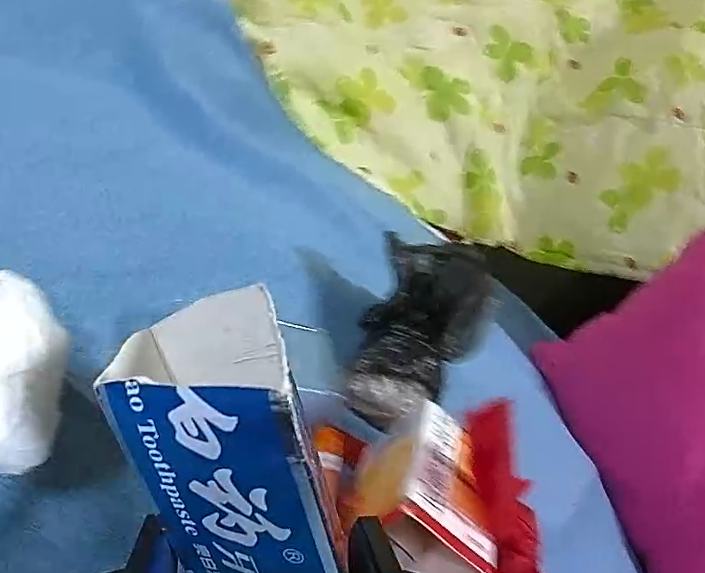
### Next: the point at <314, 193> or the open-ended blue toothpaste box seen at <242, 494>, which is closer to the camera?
The open-ended blue toothpaste box seen at <242, 494>.

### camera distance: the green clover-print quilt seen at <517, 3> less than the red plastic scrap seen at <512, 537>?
No.

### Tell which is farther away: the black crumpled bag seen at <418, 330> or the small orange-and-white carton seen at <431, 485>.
The black crumpled bag.

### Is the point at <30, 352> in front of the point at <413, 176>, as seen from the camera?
Yes.

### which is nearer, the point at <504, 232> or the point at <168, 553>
The point at <168, 553>.

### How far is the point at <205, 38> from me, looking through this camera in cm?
About 45.8 cm.

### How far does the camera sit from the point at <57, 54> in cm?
About 34.3 cm.

